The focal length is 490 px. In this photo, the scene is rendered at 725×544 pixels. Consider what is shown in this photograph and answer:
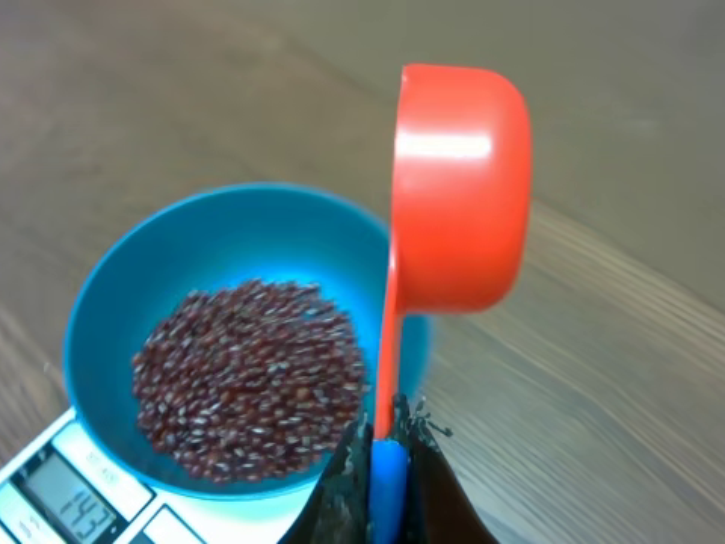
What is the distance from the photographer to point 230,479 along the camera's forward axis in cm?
24.3

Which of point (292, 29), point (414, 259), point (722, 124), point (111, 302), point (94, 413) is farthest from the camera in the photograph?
point (292, 29)

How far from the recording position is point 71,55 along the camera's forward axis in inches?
20.11

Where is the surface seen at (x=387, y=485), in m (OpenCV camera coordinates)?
(0.004, 0.032, 0.073)

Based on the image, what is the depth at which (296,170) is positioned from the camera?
17.46 inches

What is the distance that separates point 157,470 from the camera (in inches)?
8.81

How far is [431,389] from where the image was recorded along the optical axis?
13.14 inches

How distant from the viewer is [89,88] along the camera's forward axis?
0.484m

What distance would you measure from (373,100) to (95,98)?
0.264 m

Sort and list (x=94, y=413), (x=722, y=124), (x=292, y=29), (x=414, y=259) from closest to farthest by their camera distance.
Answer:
(x=414, y=259)
(x=94, y=413)
(x=722, y=124)
(x=292, y=29)

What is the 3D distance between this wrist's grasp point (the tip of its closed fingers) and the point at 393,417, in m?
0.015

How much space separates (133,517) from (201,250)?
0.146 m

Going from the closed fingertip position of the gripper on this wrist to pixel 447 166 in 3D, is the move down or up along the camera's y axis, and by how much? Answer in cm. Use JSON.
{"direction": "up", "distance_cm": 5.6}

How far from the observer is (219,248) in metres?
0.303

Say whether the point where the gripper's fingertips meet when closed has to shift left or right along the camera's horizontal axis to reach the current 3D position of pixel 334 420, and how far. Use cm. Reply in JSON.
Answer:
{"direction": "left", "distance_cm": 2.2}

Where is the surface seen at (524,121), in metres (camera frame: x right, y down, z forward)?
(0.036, -0.033, 0.104)

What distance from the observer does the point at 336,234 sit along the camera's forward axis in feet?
0.977

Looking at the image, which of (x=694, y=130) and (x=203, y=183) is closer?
(x=694, y=130)

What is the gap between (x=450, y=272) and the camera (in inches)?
4.10

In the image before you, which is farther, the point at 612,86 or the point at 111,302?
the point at 612,86

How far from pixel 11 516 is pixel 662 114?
46.4 centimetres

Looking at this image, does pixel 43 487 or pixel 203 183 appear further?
pixel 203 183

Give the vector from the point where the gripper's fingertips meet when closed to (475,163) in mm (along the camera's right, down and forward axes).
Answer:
(15, -56, 3)

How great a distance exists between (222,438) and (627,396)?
0.276 meters

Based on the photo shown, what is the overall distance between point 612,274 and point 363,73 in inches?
12.59

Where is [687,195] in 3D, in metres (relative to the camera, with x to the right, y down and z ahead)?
(0.248, -0.058, 0.353)

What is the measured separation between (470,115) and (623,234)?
373 millimetres
